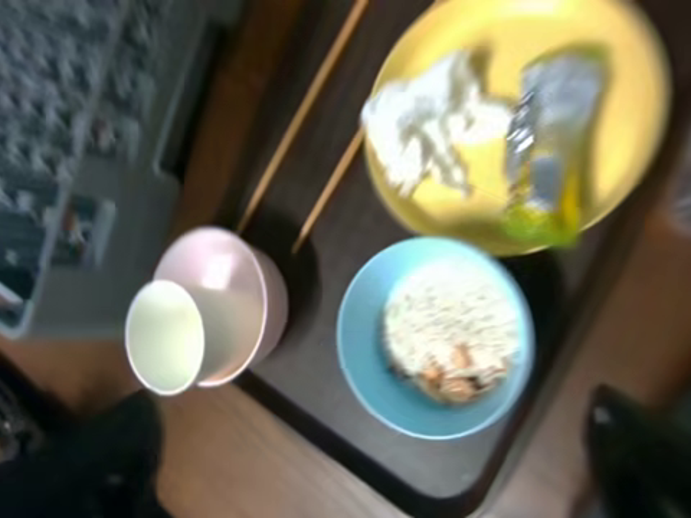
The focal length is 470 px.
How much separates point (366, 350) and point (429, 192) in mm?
120

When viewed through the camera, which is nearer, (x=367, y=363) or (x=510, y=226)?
(x=510, y=226)

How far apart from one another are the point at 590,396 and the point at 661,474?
23.9cm

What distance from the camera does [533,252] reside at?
296mm

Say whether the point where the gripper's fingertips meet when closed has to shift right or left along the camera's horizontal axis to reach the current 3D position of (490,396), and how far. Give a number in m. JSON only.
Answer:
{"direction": "right", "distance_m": 0.087}

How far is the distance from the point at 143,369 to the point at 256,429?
0.111 meters

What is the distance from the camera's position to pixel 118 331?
456 millimetres

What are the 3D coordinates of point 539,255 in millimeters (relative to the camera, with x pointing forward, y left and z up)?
(295, -125, 2)

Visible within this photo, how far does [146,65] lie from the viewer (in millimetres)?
385

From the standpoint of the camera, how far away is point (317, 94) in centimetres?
38.2

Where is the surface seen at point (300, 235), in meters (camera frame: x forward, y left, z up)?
(0.380, 0.036, 0.019)

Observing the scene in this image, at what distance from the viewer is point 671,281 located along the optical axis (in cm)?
26.0

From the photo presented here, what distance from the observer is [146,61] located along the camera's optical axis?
0.384 m

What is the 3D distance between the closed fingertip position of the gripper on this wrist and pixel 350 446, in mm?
273

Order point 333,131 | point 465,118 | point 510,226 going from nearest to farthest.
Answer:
point 510,226
point 465,118
point 333,131

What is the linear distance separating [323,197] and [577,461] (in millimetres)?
251

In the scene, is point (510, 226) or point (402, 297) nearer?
point (510, 226)

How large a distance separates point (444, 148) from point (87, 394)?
17.20 inches

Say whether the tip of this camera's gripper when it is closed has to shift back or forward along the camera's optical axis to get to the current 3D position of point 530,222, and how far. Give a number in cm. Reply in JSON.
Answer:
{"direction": "forward", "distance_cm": 16.0}

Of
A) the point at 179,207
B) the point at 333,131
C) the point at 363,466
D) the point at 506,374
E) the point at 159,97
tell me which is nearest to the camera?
the point at 506,374

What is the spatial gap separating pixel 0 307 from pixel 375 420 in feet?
1.142

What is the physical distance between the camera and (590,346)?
0.277 metres

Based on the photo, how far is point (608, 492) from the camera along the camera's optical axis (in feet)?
0.266

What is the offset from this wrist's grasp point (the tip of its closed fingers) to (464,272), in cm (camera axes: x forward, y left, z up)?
(20.5, -7.3, 2.6)

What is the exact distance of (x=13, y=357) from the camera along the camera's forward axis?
1.830 ft

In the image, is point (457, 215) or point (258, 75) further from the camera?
point (258, 75)

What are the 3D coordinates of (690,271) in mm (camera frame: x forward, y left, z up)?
(257, -197, -7)
